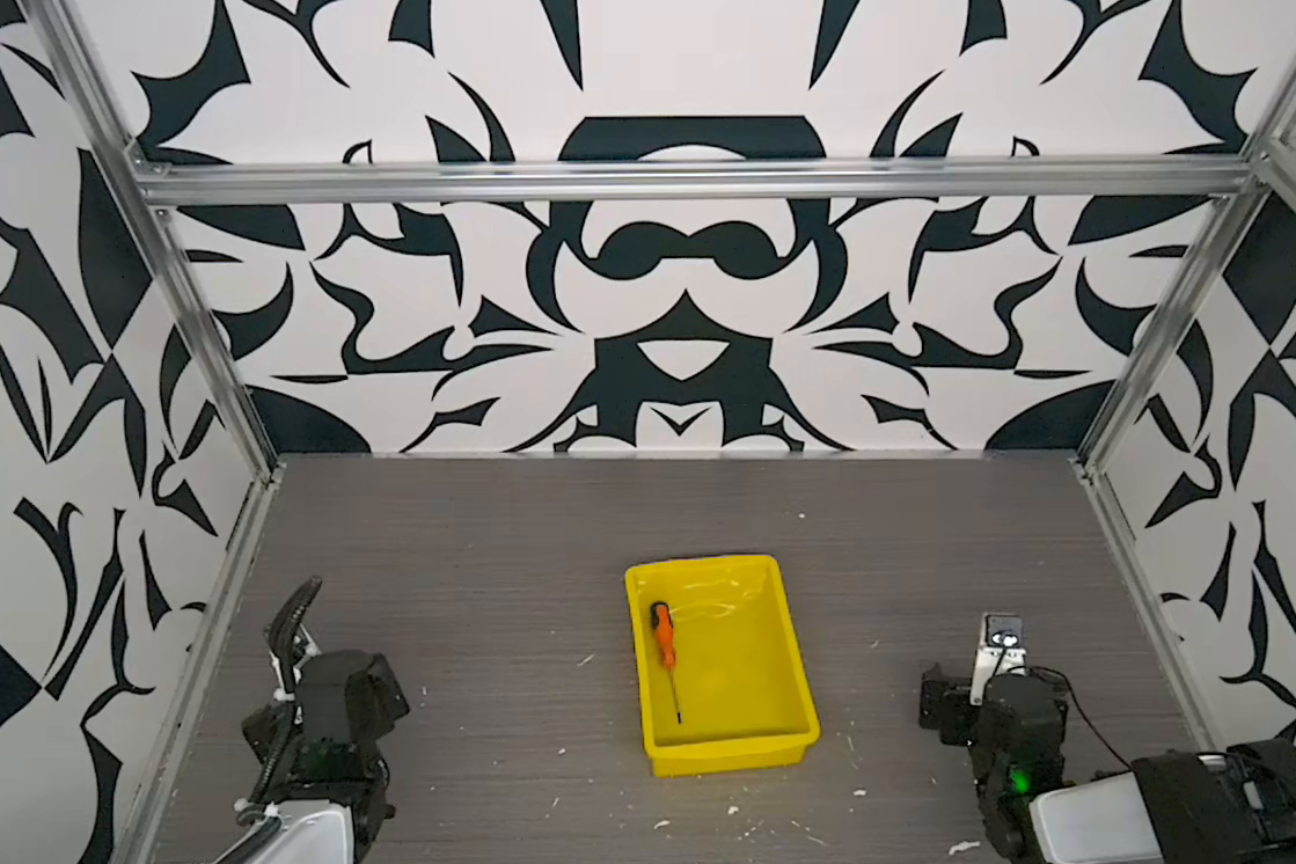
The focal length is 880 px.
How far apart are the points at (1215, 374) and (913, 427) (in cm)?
36.4
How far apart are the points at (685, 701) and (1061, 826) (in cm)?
42.3
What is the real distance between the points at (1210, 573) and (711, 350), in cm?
65.5
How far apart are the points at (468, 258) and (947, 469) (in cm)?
72.6
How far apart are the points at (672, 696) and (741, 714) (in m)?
0.080
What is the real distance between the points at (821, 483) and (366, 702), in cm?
75.3
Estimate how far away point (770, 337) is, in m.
1.143
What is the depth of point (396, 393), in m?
1.196
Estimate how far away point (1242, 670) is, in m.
0.974
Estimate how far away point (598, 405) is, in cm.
122.0
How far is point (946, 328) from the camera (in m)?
1.134
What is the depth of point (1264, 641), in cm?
94.5
